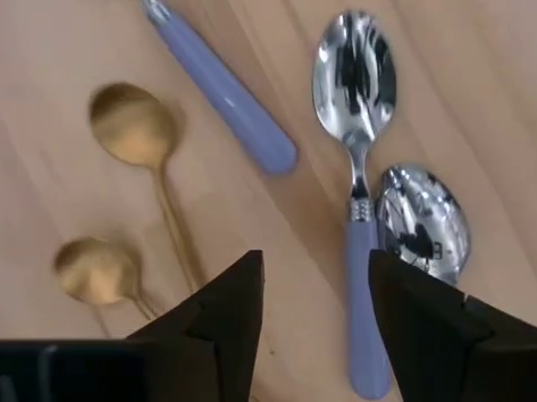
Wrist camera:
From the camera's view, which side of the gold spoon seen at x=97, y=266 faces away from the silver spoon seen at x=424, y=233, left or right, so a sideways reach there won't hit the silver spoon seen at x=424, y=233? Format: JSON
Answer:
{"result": "left"}
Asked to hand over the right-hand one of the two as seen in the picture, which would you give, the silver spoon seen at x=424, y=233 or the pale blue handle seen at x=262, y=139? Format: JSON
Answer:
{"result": "the silver spoon"}
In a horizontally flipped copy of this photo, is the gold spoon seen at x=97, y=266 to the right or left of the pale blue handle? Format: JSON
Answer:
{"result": "right"}
